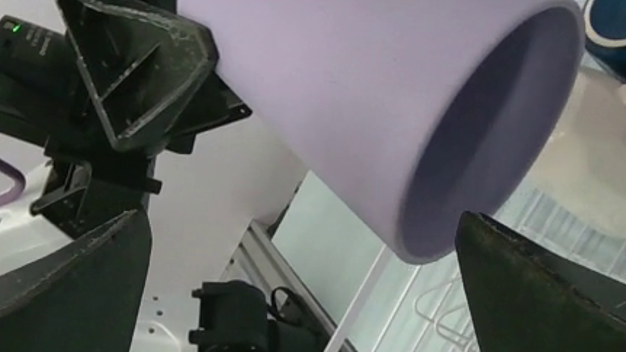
Prompt: Would moving the lavender tumbler rightward in the camera view bring it horizontally closer to the white mug?
Response: yes

Prompt: Using only one horizontal arrow key, which one, right or left, walks a crosshair from the white mug onto the lavender tumbler?
Response: left

Prompt: If this photo were turned upside down, which would then appear lower in it: the white mug or the lavender tumbler?
Response: the lavender tumbler

Prompt: If a flash went off at the camera, which object would its light reach last, the white mug or the lavender tumbler?
Response: the white mug

